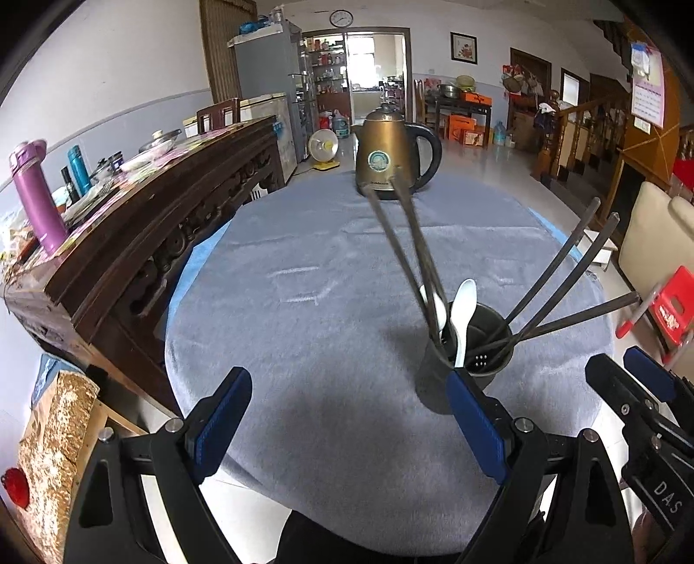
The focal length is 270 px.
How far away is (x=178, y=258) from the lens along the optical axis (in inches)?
18.09

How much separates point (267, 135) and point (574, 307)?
1.03m

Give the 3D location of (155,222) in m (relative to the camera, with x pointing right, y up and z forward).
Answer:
(-0.341, 0.135, 0.372)

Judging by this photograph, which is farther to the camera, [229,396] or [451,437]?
[451,437]

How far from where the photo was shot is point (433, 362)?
215mm

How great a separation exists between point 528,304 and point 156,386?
2.132 ft

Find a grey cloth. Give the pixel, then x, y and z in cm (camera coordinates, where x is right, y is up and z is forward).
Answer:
[304,269], at (-7.0, 4.7, 43.4)

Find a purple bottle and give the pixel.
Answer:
(37, 195)

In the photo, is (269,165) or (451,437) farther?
(269,165)

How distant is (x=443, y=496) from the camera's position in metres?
0.19

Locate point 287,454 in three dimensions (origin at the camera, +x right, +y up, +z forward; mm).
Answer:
(-60, -160, 234)

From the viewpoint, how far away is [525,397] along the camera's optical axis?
0.25 m

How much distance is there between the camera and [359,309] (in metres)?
0.36

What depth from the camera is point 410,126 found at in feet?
1.64

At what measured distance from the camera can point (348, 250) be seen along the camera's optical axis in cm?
46.1

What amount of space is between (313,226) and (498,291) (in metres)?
0.37

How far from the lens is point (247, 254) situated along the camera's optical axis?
48.0cm

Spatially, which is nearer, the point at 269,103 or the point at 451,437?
the point at 451,437

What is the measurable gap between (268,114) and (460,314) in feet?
7.00
